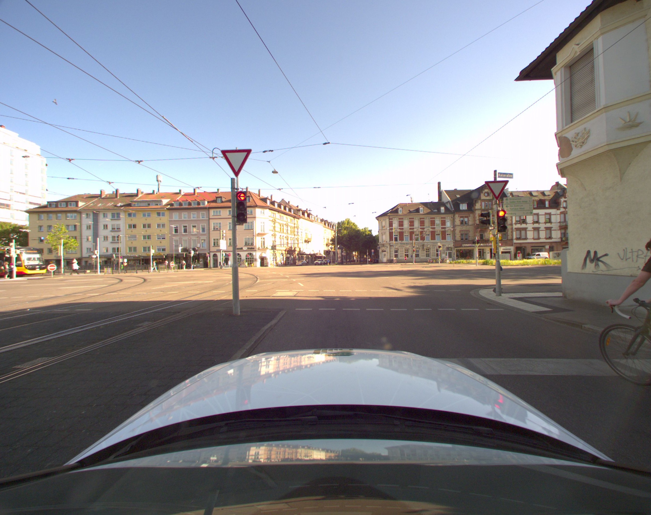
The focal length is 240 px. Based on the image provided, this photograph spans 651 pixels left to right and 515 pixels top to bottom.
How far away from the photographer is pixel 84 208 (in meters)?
58.8

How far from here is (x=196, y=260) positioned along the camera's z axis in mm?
59098

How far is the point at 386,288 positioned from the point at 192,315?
7.89 meters

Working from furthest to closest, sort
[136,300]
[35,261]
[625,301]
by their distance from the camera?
[35,261] > [136,300] > [625,301]

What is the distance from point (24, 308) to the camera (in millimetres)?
7872

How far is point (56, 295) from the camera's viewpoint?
36.1ft

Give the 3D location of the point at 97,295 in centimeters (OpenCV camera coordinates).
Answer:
(-1021, 171, 1070)

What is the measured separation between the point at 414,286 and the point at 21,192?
122653 millimetres

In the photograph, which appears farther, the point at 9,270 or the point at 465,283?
the point at 9,270

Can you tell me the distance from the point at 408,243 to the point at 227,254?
4305cm

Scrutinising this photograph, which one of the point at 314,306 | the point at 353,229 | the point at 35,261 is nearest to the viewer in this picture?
the point at 314,306

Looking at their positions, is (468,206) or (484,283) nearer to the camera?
(484,283)

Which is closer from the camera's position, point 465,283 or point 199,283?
point 465,283

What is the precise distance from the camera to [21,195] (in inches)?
3029

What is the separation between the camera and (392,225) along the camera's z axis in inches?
2266

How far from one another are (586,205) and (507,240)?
60.7 m

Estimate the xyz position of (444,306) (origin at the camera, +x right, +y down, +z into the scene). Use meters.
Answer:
(3.48, 1.50, 7.42)

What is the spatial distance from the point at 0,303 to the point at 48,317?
19.2ft

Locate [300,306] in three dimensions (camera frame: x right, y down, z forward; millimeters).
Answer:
(-895, 1526, 7437)

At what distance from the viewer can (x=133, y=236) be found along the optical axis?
192ft

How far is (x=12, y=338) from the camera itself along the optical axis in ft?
15.1

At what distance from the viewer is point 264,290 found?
1101 centimetres

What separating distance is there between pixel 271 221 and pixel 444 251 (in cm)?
4244
